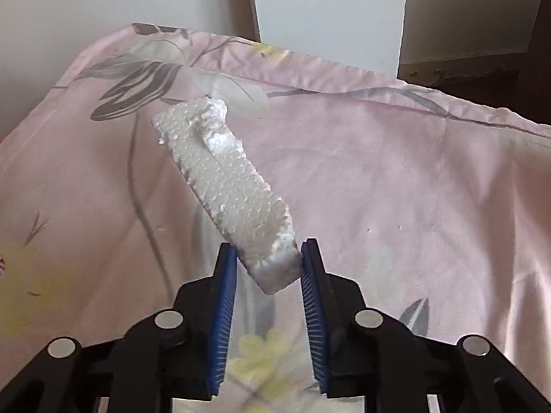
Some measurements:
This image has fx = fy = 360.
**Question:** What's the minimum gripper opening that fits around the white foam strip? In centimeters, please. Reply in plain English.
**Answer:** My estimate is 2.5 cm.

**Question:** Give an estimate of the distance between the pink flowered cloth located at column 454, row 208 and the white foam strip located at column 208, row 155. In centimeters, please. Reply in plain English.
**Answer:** Estimated: 13.0 cm.

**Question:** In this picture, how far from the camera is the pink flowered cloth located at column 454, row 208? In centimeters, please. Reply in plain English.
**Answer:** Maybe 17.2 cm.

